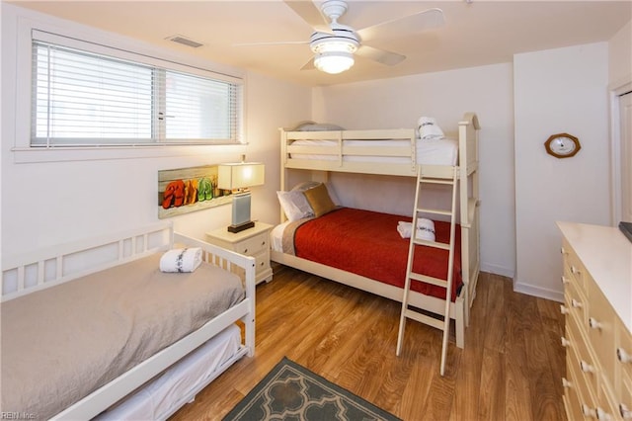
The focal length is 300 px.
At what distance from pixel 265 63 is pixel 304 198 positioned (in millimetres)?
1594

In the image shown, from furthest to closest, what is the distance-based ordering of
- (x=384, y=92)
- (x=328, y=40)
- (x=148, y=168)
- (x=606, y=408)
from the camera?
1. (x=384, y=92)
2. (x=148, y=168)
3. (x=328, y=40)
4. (x=606, y=408)

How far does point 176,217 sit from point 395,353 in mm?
2297

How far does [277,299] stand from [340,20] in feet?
8.25

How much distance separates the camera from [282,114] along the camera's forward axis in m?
4.05

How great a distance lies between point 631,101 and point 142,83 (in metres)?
4.03

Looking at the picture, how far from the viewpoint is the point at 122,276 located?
2127mm

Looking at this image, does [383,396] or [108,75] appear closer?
[383,396]

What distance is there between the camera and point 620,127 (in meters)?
2.52

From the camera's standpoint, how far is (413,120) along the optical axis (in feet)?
12.8

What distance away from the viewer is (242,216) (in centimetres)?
320

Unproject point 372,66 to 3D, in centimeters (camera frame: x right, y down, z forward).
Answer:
(65, -164, 338)

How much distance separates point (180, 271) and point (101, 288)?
0.48 metres

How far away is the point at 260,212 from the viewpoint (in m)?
3.82

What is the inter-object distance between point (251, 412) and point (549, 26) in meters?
3.43

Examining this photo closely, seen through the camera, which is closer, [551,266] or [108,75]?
[108,75]

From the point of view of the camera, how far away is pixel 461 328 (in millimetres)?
2297

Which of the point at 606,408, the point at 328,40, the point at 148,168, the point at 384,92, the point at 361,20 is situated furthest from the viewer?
the point at 384,92

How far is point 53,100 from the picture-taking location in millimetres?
2115

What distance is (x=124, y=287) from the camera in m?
1.97

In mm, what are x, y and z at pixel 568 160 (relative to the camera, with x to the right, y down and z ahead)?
(2424, -479, 2846)

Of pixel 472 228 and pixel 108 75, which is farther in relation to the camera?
pixel 472 228

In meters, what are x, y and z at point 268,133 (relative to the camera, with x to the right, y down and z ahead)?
(-0.62, -0.99, 3.83)
